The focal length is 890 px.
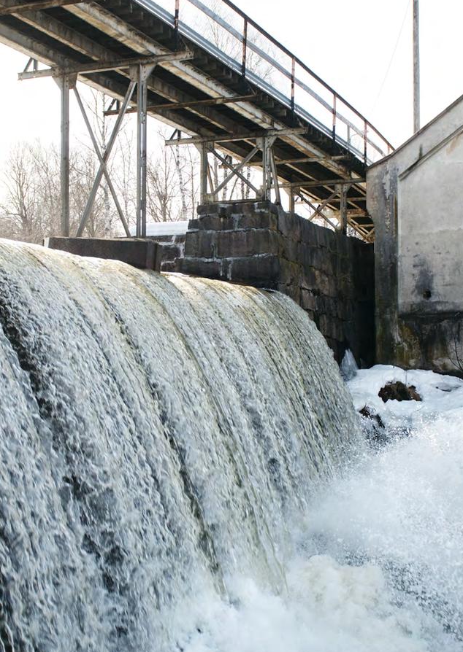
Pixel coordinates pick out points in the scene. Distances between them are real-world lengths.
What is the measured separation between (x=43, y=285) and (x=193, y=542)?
1721mm

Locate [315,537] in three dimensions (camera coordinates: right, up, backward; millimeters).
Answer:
(639, -1609, -6700)

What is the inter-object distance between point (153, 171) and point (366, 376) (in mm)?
22270

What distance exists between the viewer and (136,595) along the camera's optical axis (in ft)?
14.2

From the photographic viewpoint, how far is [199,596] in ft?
15.8

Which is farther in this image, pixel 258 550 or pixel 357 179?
pixel 357 179

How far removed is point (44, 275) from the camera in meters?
5.21

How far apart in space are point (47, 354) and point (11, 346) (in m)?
0.23

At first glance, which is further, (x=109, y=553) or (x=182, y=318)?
(x=182, y=318)

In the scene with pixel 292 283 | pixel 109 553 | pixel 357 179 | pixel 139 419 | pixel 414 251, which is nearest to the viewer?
pixel 109 553

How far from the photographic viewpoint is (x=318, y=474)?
7641 mm

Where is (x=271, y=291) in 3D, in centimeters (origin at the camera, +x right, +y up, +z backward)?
(42, 36, -948)

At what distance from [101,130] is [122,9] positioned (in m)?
20.5

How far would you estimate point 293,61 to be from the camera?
15.8 metres

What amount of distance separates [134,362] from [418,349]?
23.9 feet

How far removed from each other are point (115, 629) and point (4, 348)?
1.47 metres

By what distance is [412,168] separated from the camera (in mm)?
12268

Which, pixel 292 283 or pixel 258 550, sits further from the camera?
pixel 292 283

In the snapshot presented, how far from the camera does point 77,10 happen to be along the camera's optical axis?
9901 mm

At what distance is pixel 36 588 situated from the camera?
374 cm

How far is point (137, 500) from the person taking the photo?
474 centimetres

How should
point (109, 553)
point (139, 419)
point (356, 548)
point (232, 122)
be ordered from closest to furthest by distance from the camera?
point (109, 553)
point (139, 419)
point (356, 548)
point (232, 122)

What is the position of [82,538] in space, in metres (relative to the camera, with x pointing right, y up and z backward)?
(-0.72, -1.03, -4.19)
